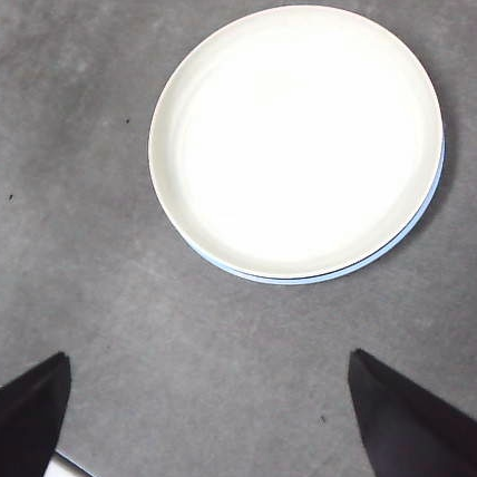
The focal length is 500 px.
Could you tell me the width of the white plate? About 21.0cm.
What depth would a depth sensor at the camera report for the white plate? About 38.6cm.
